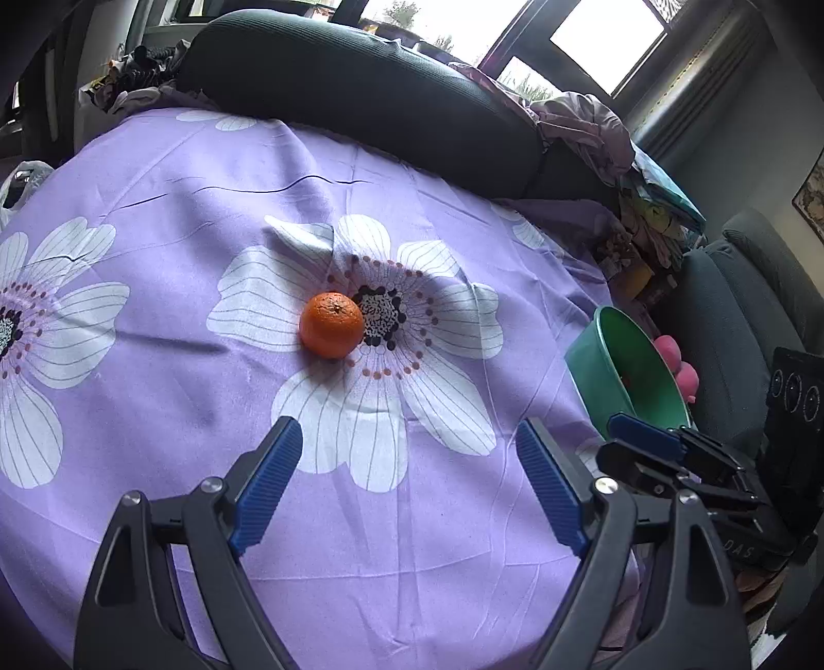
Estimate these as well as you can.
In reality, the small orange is 4.0 centimeters wide.
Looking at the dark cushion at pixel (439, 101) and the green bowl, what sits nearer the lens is the green bowl.
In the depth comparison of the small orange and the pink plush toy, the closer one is the small orange.
